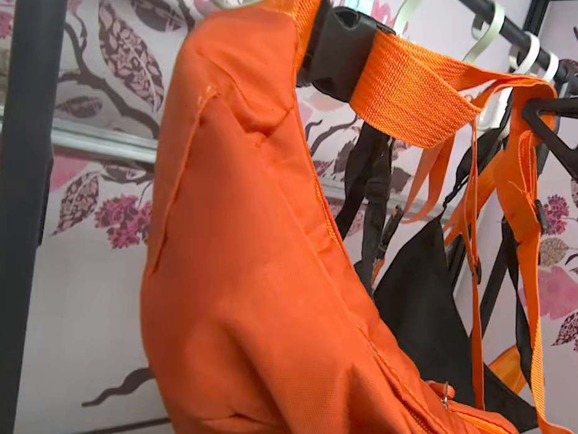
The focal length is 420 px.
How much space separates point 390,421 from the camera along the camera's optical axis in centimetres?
9.2

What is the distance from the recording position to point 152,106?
65.7cm

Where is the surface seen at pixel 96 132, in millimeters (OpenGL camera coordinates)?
(-234, 99, -631)

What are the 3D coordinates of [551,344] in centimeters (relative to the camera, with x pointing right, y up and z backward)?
(56.9, -26.2, -78.7)

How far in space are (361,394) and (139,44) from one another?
2.041 feet

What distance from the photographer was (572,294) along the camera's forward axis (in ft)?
2.494

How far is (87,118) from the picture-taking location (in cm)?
63.5

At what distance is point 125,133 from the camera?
650 millimetres

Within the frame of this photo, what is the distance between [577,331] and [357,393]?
88.9 cm

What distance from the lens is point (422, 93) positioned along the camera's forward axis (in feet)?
0.791

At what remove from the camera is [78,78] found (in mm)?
618

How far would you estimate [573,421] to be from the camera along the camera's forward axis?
72.5 centimetres

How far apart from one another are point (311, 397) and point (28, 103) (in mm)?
266

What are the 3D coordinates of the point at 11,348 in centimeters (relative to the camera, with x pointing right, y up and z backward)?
(-17.6, -8.4, -33.4)

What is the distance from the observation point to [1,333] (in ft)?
1.084

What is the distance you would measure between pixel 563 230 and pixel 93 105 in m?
0.869
